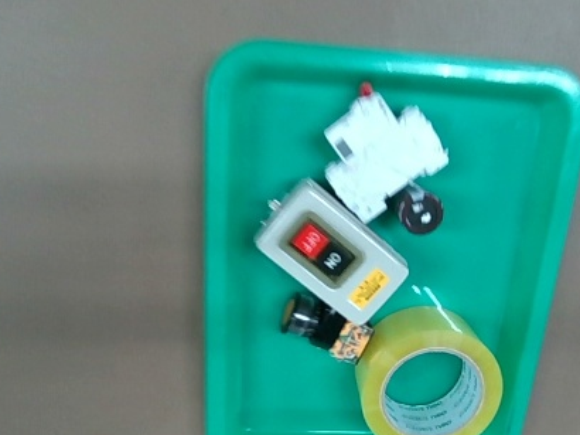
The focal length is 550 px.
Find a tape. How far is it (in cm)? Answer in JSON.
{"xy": [436, 427], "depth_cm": 44.7}
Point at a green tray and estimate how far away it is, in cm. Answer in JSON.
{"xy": [511, 121], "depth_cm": 39.7}
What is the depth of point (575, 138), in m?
0.381
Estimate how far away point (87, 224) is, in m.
0.404
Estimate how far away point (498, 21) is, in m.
0.376
